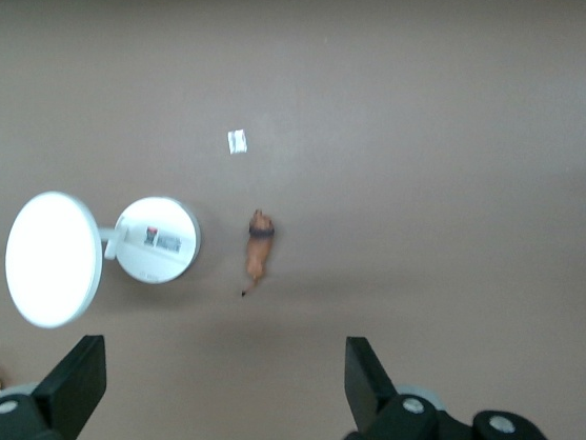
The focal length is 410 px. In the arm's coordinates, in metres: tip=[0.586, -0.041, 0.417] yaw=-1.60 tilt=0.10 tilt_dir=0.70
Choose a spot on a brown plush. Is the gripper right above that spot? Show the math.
Brown plush: pixel (262, 230)
Spot straight below the gripper: (264, 232)
Offset right in the picture ≈ -0.003 m
Offset up in the picture ≈ 0.004 m
Picture right, in the arm's axes = (cos(yaw), sin(yaw)) = (cos(-1.60), sin(-1.60)) = (-0.029, -1.000)
Picture up, in the arm's axes = (-sin(yaw), cos(yaw)) = (1.000, -0.029)
Move = offset right × picture right + offset up × picture up = -0.003 × (-0.029, -1.000) + 0.004 × (1.000, -0.029) = (0.004, 0.003) m
New position = tip + move = (0.586, -0.041) + (0.004, 0.003) = (0.590, -0.038) m
Distance to move = √(0.004² + 0.003²) = 0.005 m
Lined up (within 0.02 m)? 0.005 < 0.02, so yes
